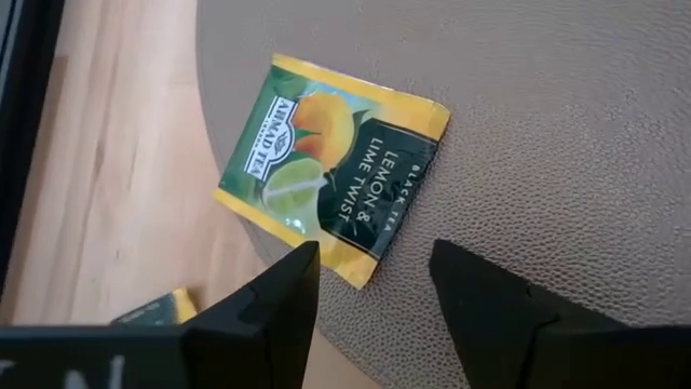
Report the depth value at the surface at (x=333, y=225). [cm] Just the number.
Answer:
11.0
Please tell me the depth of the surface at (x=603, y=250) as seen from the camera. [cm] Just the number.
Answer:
8.7
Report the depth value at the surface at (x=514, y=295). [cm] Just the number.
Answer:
6.8
